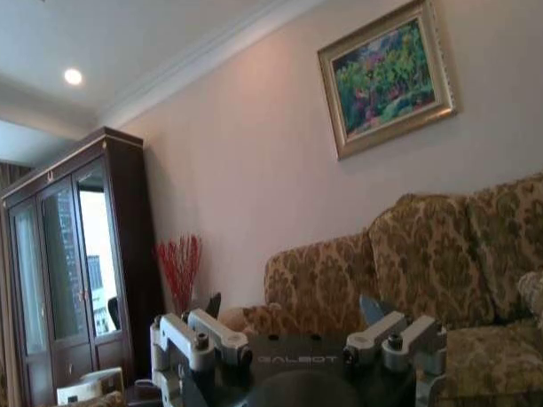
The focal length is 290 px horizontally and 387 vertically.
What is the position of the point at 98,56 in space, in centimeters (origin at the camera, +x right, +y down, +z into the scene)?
(-145.9, -93.4, 243.6)

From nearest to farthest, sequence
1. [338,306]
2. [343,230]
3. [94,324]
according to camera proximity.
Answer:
[338,306] → [343,230] → [94,324]

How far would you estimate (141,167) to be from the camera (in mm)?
2730

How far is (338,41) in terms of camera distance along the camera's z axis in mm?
2121

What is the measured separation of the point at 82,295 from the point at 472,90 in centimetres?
322.1

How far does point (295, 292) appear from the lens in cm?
185.5

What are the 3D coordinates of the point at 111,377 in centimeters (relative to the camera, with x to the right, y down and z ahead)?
(-112.9, 92.0, 201.1)

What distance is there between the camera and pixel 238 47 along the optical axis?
8.070ft

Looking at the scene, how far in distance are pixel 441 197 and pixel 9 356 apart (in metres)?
3.90

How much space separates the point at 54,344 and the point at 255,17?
111.38 inches

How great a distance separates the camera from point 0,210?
10.197 ft

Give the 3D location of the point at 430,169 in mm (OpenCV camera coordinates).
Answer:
(1044, -165, 1868)

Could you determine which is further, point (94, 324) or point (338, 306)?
point (94, 324)

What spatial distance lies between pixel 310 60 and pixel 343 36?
268 mm

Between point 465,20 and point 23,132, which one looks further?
point 23,132

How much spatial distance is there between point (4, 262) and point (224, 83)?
9.050 feet

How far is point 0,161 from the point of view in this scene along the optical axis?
3.13 metres

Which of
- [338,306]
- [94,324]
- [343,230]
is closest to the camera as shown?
[338,306]

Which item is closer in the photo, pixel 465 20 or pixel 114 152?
pixel 465 20

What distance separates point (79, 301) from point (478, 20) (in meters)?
3.44

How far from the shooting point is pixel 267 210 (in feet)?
7.55

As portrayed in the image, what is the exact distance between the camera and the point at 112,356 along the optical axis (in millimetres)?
2341

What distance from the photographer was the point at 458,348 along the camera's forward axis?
1198mm
